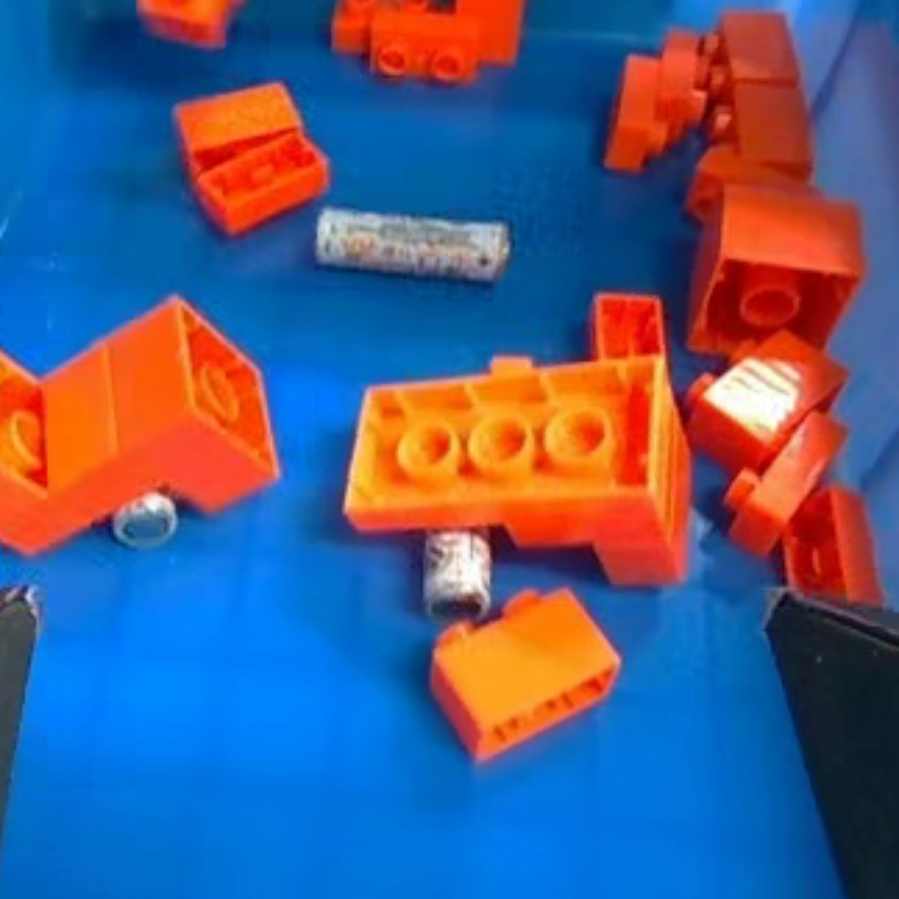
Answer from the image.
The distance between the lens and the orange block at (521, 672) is 20 centimeters.
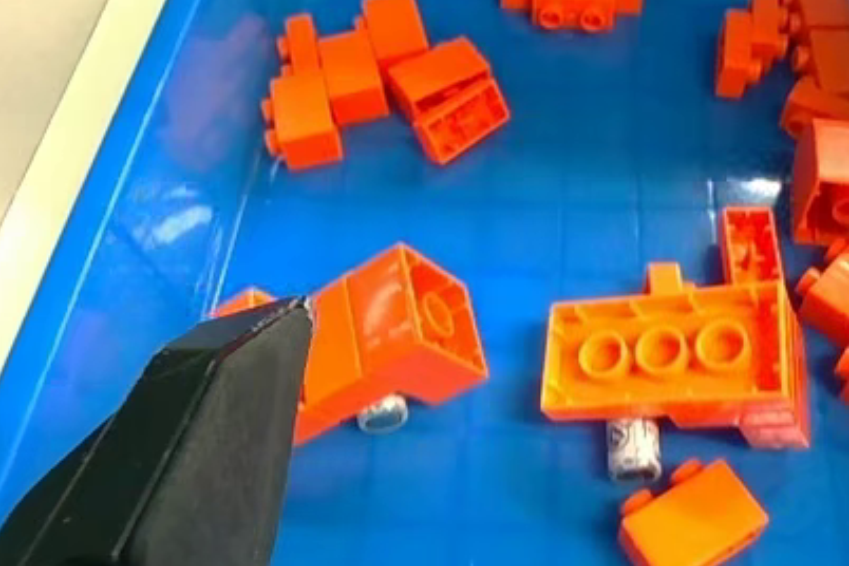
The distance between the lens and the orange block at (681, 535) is 19 centimeters.
